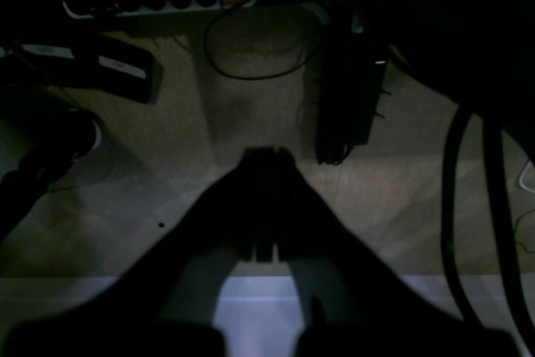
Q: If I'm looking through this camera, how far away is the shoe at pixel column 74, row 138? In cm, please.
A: 65.8 cm.
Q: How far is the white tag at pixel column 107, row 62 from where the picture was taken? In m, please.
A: 0.556 m.
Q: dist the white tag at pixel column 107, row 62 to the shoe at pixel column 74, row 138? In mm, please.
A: 223 mm.
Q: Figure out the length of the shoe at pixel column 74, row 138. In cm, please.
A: 19.8 cm.
